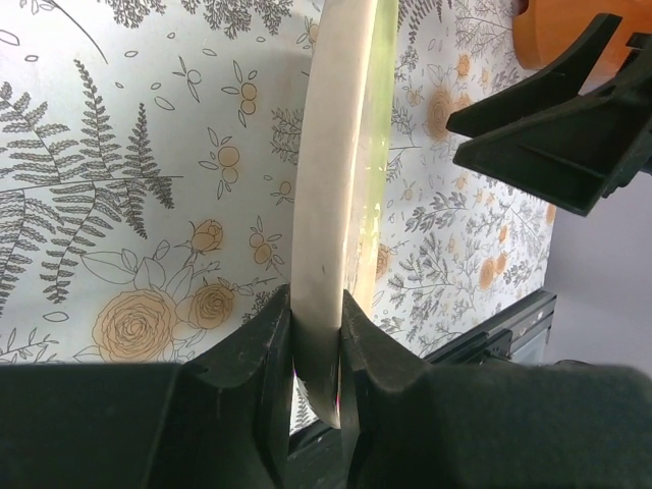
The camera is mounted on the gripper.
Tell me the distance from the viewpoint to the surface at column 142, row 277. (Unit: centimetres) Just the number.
19.2
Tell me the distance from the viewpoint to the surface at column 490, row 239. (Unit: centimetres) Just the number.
46.8
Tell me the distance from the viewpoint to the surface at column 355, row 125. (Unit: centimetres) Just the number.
10.2
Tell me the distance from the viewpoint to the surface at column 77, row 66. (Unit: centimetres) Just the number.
15.8
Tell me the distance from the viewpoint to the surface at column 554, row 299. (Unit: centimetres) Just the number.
69.0
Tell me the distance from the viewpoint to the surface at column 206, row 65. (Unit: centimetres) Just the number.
19.4
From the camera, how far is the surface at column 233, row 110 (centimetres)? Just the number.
20.9
